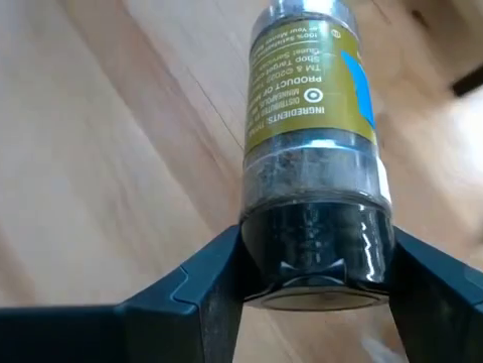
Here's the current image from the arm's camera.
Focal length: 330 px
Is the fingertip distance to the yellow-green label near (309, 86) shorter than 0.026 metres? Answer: no
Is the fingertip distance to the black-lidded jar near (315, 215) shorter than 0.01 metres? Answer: no
